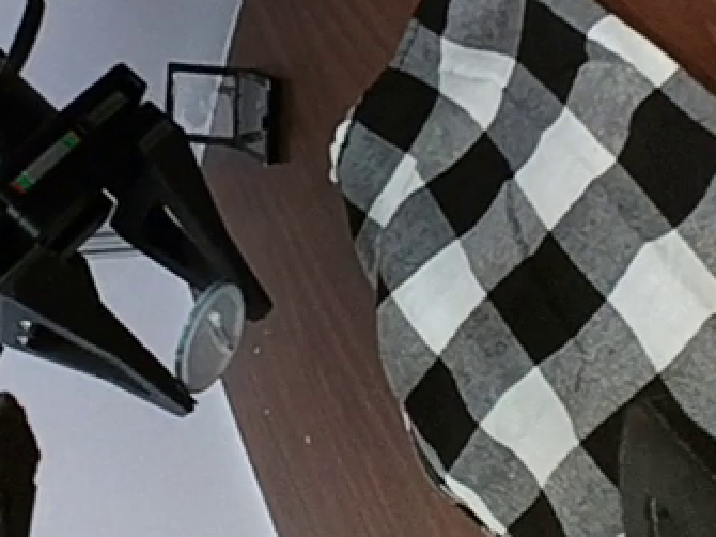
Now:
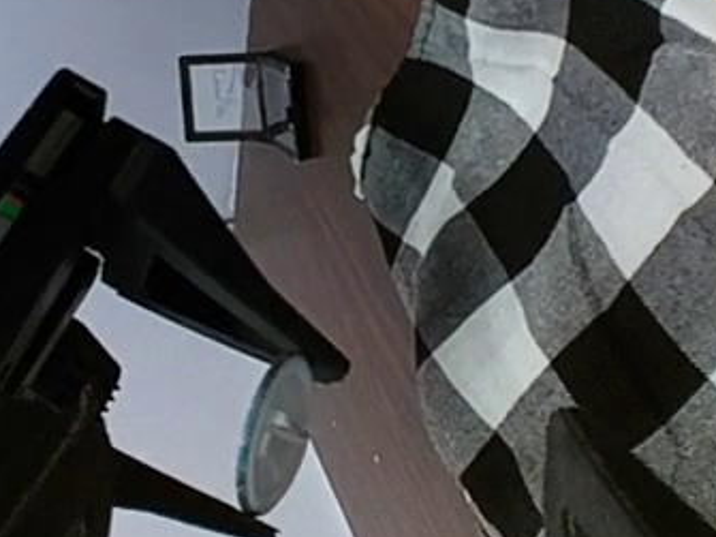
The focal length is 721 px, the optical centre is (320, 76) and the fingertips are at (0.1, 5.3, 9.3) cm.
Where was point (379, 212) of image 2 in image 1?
[349, 192]
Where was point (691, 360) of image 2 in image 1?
[594, 286]
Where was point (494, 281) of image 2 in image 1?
[445, 238]
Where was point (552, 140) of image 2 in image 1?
[498, 135]
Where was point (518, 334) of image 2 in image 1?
[462, 275]
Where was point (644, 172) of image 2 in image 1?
[566, 155]
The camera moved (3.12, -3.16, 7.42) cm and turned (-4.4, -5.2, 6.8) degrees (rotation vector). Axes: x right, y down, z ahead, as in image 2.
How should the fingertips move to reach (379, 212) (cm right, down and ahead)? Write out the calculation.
Same point in image 1: (349, 192)
Lens distortion: small
Without the rotation = (349, 192) rotated by (4.4, 5.2, -6.8) degrees = (425, 129)
Shift in y = 129 - 212 = -83 px
Pixels from centre = 129 - 76 = 53 px
Depth = (focal length × move down - pixels from centre × move ahead) / shift = (721 × (-3.16) - 53 × 7.42) / (-83) = (-2278.36 - 393.26) / (-83) = -2671.62 / (-83) = 32.2 cm
Right of the camera = (x - centre x) × depth / focal length = (379 - 320) × 32.2 / 721 = 2.6 cm
Down from the camera = (y - centre y) × depth / focal length = (212 - 76) × 32.2 / 721 = 6.1 cm
From the fingertips = (right, down, depth) - fingertips = (2.6, 6.1, 32.2) - (0.1, 5.3, 9.3) = (2.5, 0.8, 22.9) cm
If I closed now, would that point be between the fingertips? no
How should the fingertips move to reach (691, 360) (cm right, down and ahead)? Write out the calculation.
Same point in image 1: (594, 286)
Lens distortion: too large to triangulate
Estimated depth ≈ 16.8 cm
Right of the camera ≈ 10.1 cm
Down from the camera ≈ 7.7 cm
From the fingertips = (right, down, depth) - fingertips = (10.1, 7.7, 16.8) - (0.1, 5.3, 9.3) = (10.0, 2.4, 7.5) cm
If I closed now, would that point be between the fingertips? no
